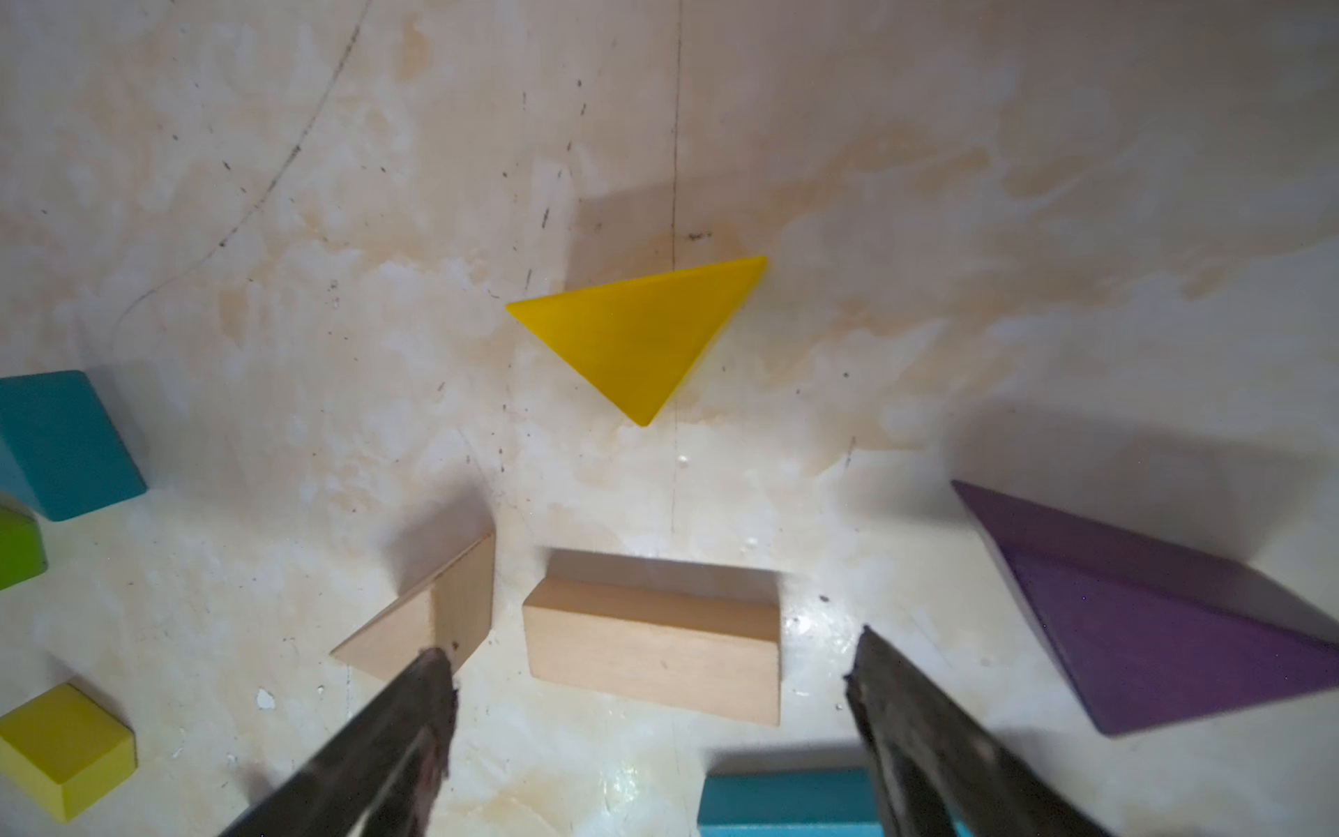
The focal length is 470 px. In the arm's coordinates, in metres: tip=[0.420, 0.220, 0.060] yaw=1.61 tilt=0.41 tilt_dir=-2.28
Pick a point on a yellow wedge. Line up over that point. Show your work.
Yellow wedge: at (637, 327)
Where the gripper would land: (704, 562)
Gap right in the picture ~ -0.009 m
Gap up in the picture ~ 0.064 m
Picture right, in the arm's axes = (cos(yaw), sin(yaw)) = (cos(1.61), sin(1.61)) = (-0.039, 0.999)
Picture up, in the arm's axes = (-sin(yaw), cos(yaw)) = (-0.999, -0.039)
Move = gap right * picture right + gap up * picture up = -0.009 * (-0.039, 0.999) + 0.064 * (-0.999, -0.039) = (-0.064, -0.011) m
New position = tip + move = (0.420, 0.220) + (-0.064, -0.011) = (0.356, 0.209) m
Length of the move = sqrt((-0.064)**2 + (-0.011)**2) = 0.065 m
Lined up to begin with (within 0.02 m)? 0.065 >= 0.02, so no
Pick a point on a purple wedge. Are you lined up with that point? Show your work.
Purple wedge: at (1158, 622)
Where the gripper would land: (704, 562)
Gap right in the picture ~ 0.086 m
Gap up in the picture ~ 0.019 m (measured in the arm's xy plane; from this camera angle, the point appears below the landing spot)
Picture right, in the arm's axes = (cos(yaw), sin(yaw)) = (cos(1.61), sin(1.61)) = (-0.039, 0.999)
Picture up, in the arm's axes = (-sin(yaw), cos(yaw)) = (-0.999, -0.039)
Move = gap right * picture right + gap up * picture up = 0.086 * (-0.039, 0.999) + 0.019 * (-0.999, -0.039) = (-0.022, 0.085) m
New position = tip + move = (0.420, 0.220) + (-0.022, 0.085) = (0.398, 0.305) m
Length of the move = sqrt((-0.022)**2 + 0.085**2) = 0.088 m
Lined up (within 0.02 m)? 0.088 >= 0.02, so no
